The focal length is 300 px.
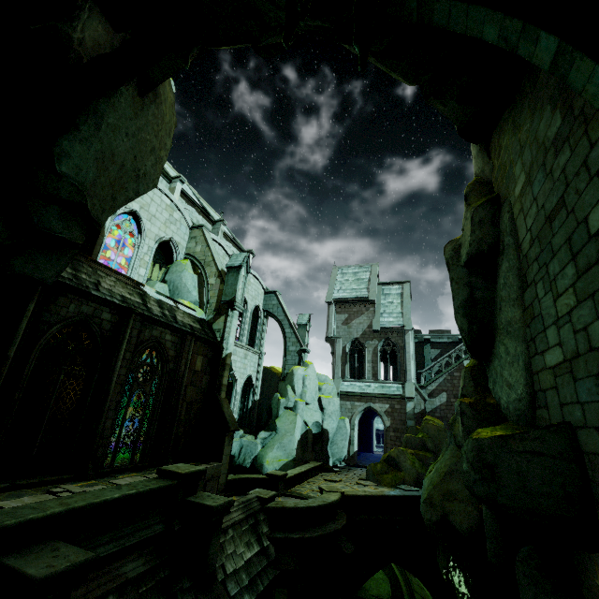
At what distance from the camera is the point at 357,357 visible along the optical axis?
1598 inches

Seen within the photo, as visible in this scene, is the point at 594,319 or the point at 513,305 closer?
the point at 594,319

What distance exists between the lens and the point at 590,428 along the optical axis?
5566 millimetres

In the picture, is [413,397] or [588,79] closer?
[588,79]

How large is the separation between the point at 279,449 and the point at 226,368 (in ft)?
31.9

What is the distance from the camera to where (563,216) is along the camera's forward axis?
20.1 feet

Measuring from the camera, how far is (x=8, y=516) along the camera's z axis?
4.69m

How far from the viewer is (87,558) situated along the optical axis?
460cm

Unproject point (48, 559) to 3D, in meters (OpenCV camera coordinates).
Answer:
(-3.75, 3.88, 4.47)

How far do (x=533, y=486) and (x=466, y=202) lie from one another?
9.50 meters

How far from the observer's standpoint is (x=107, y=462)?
12.9 meters

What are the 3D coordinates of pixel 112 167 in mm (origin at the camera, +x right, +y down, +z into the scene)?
(-5017, -3558, 8047)

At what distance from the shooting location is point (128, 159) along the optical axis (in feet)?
28.1

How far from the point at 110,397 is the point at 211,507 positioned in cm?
568

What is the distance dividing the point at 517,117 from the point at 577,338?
6.42m

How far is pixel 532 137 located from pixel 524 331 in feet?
16.8

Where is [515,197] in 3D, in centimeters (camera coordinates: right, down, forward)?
(637, -300, 884)

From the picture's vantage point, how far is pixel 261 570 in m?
9.07

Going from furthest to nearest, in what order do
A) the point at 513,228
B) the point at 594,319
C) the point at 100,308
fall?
the point at 100,308 > the point at 513,228 > the point at 594,319

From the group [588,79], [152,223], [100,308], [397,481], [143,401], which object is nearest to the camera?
[588,79]

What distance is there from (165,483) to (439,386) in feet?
86.8

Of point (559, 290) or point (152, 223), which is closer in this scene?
point (559, 290)

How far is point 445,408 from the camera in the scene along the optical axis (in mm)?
27031
